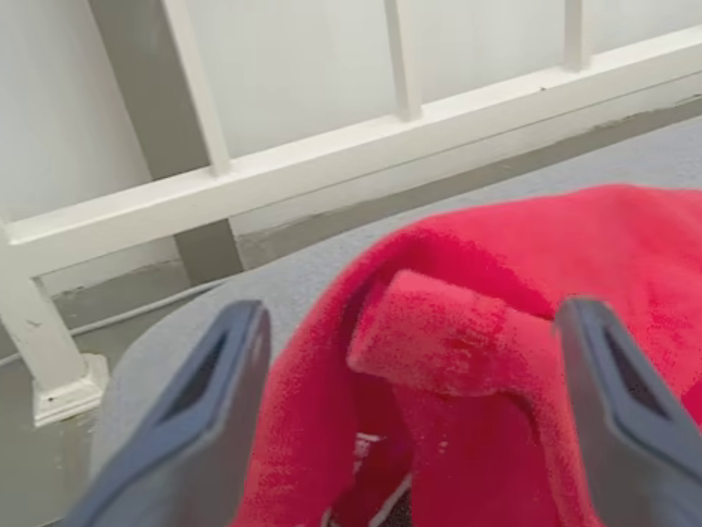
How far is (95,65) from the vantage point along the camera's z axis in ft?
2.71

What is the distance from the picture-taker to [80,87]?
32.49 inches

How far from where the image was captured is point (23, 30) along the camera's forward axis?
0.79 meters

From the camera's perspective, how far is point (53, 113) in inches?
32.27

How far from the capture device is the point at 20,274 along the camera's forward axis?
61.7cm

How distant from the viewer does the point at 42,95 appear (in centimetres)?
82.4
